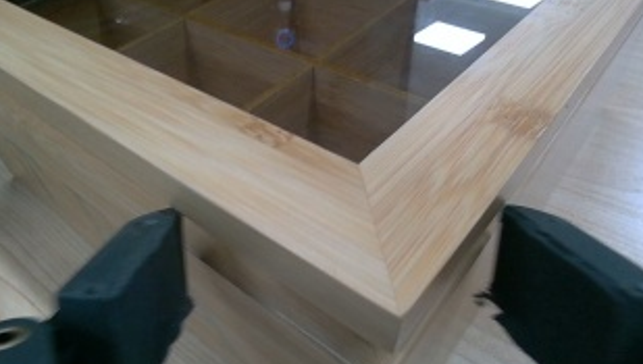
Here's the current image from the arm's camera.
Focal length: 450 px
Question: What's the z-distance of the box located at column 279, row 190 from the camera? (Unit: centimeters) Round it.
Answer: roughly 8 centimeters

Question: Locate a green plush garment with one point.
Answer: green plush garment not visible

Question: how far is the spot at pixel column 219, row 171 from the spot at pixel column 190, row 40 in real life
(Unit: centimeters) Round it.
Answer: roughly 13 centimeters

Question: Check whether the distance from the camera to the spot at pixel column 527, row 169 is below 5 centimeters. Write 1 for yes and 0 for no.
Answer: 0

